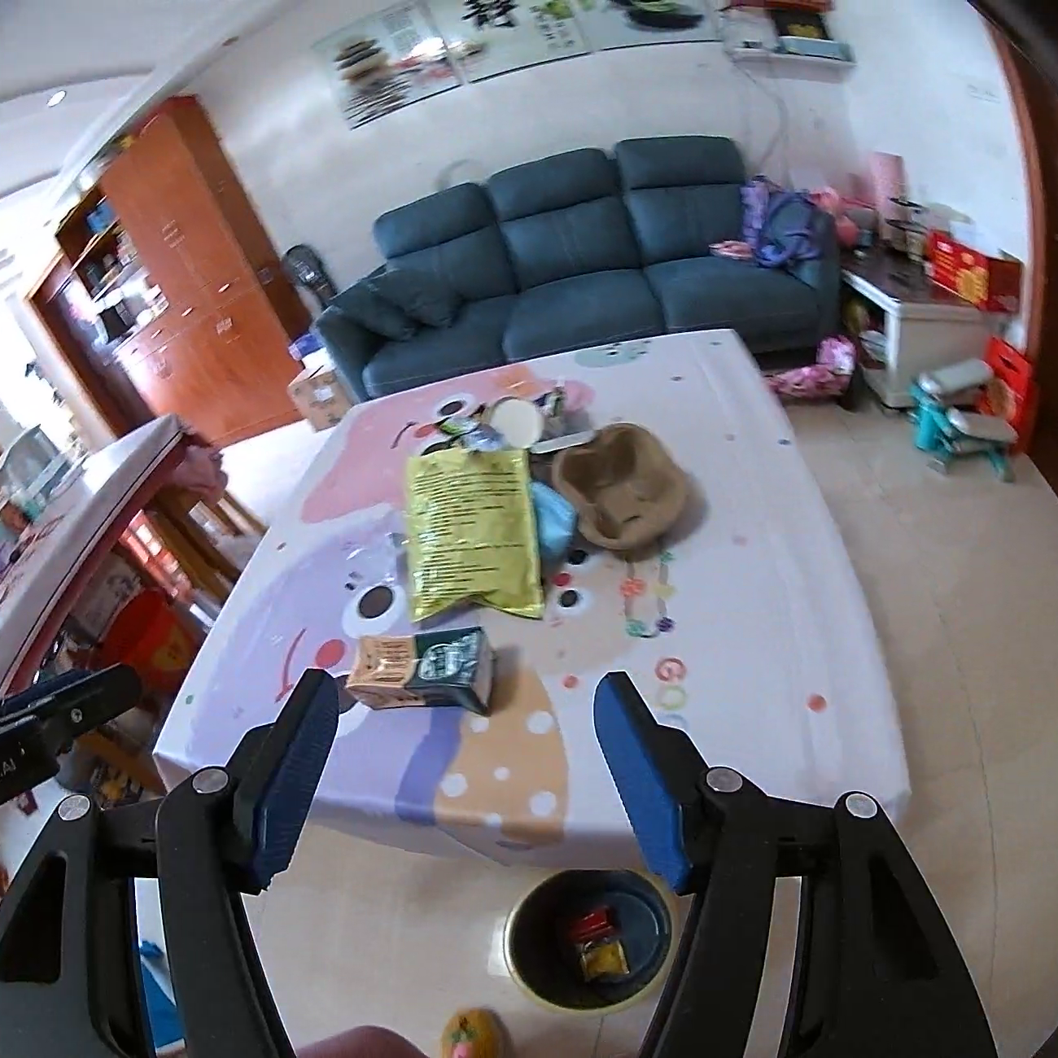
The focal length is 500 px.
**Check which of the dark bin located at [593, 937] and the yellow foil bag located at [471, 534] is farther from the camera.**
The dark bin.

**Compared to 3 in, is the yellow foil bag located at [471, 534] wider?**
Yes.

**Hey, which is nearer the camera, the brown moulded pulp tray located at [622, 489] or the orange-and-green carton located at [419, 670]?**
The orange-and-green carton.

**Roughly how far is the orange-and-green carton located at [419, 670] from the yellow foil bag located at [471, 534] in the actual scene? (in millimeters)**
135 mm.

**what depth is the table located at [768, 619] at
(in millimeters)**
365 mm.

